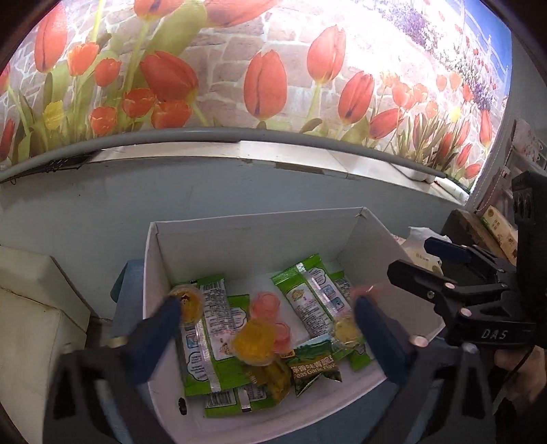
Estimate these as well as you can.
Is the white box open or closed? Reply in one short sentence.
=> The white box is open at the top.
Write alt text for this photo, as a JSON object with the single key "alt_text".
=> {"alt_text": "A white box holding green packets and small colourful cups, seen between blurry dark gripper fingers, with a camera at the right and a floral panel behind."}
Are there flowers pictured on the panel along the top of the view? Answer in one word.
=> Yes
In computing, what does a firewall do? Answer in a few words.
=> Filters network traffic
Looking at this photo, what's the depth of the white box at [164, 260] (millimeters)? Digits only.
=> 226
